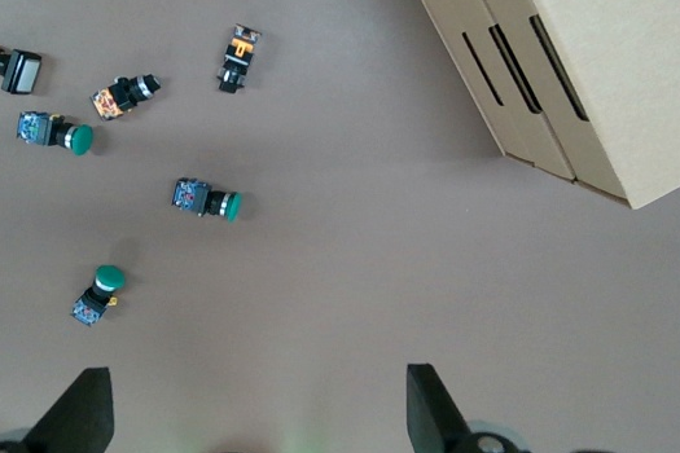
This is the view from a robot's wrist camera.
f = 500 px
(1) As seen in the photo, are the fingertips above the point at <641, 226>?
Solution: no
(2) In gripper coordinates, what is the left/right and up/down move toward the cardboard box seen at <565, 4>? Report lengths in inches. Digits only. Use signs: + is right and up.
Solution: [7.9, 6.6]
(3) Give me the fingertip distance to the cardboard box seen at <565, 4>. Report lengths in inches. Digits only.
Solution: 12.9
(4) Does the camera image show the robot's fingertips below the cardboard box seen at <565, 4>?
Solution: yes
